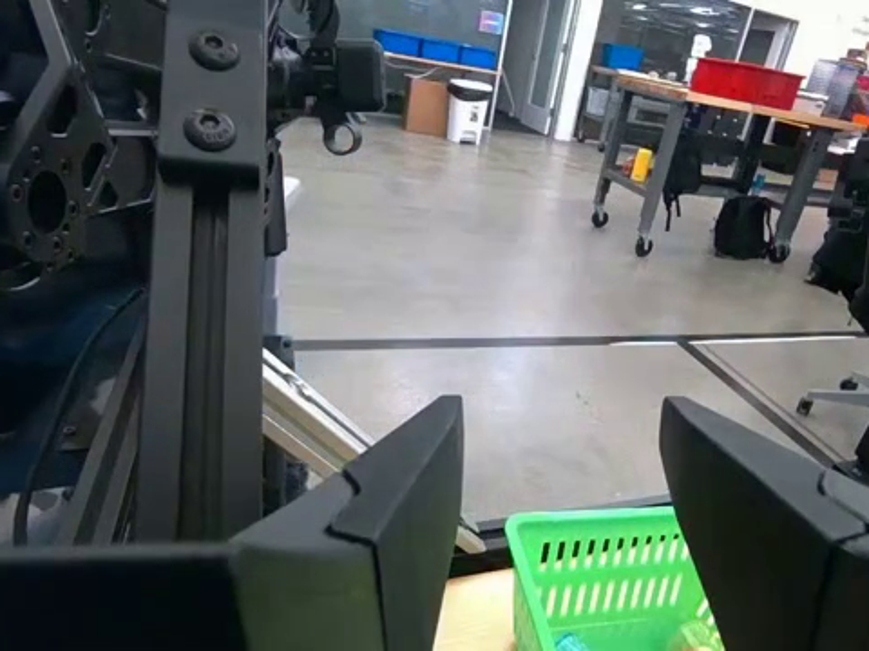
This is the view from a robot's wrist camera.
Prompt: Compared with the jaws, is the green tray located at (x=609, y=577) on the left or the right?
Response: Pretty sure it's right.

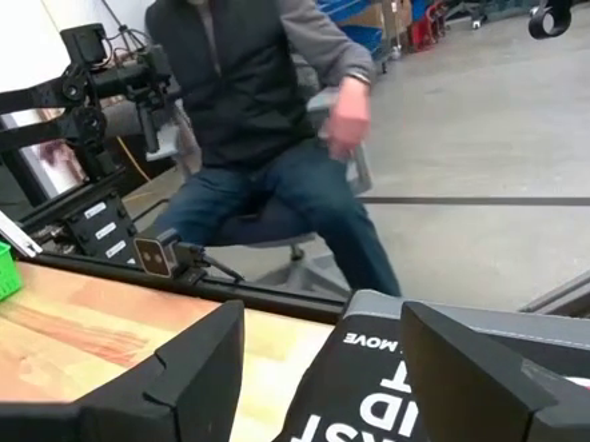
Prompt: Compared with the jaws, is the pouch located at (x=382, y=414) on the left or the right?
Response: Pretty sure it's right.

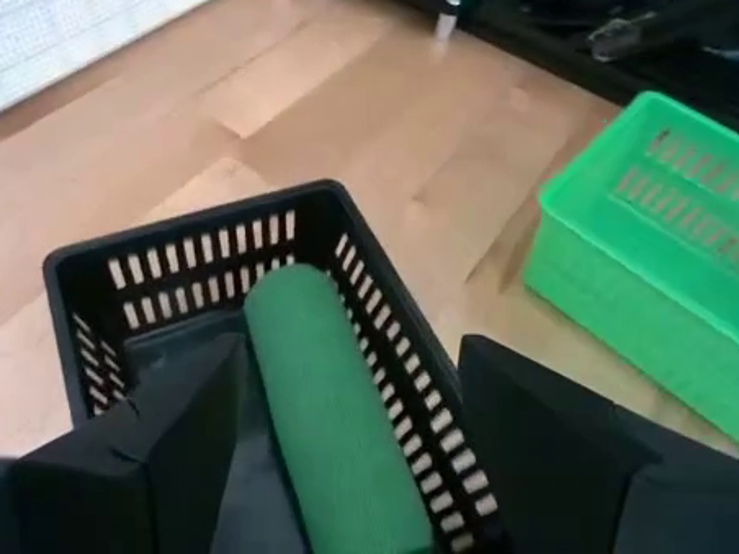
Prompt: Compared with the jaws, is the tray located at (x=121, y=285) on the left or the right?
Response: Pretty sure it's left.

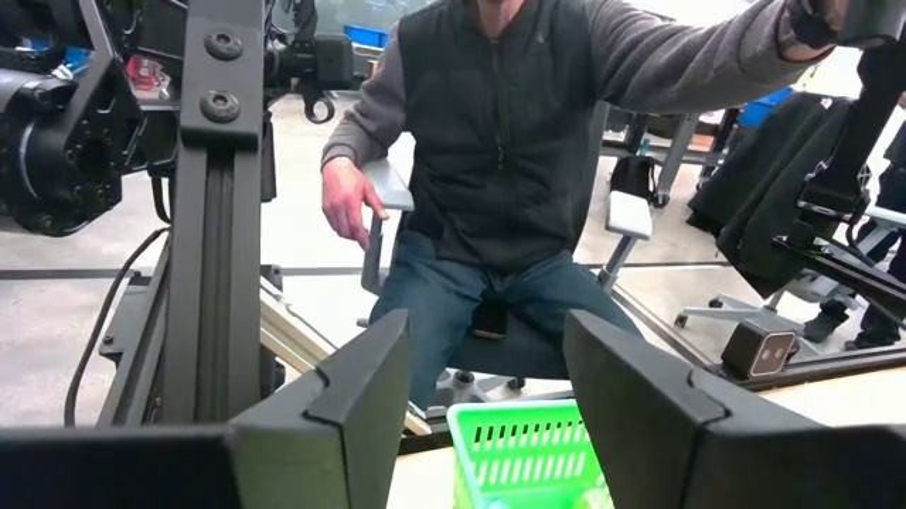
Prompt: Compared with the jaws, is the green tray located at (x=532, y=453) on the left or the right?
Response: Pretty sure it's right.

